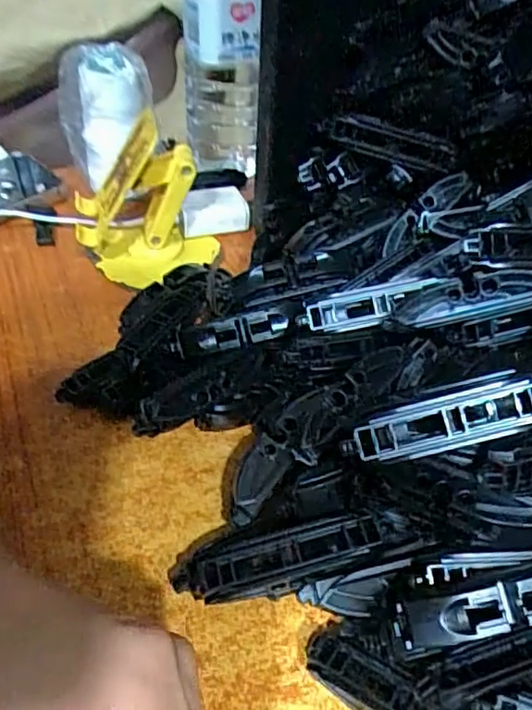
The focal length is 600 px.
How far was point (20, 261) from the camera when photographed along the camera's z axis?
448 millimetres

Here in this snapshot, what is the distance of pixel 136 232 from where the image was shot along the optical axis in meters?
0.472

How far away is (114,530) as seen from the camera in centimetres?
29.0

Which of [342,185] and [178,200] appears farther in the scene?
[178,200]

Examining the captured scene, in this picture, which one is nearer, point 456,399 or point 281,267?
point 456,399

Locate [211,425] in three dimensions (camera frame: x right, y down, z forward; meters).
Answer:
(-0.030, 0.038, 0.328)

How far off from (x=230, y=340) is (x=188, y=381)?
0.034m

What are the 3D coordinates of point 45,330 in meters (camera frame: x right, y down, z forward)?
(-0.143, -0.016, 0.390)

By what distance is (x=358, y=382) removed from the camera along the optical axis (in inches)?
11.27

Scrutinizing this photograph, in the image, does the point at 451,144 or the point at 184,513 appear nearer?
the point at 184,513

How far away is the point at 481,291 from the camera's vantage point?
0.288m

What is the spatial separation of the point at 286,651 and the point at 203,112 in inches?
17.01

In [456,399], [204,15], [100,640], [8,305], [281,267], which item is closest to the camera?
[100,640]

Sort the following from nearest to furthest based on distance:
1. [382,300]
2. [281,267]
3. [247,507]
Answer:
[247,507]
[382,300]
[281,267]

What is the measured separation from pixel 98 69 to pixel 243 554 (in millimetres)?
373

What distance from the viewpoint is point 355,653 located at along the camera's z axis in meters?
0.238

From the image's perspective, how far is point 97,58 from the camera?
17.49 inches

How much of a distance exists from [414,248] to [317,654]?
0.224 meters

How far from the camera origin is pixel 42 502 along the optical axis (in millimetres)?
299

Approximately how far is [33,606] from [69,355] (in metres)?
0.220

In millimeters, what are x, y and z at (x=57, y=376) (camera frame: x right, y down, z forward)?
(-126, 13, 363)

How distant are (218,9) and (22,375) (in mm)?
320

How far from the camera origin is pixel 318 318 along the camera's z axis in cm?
32.3
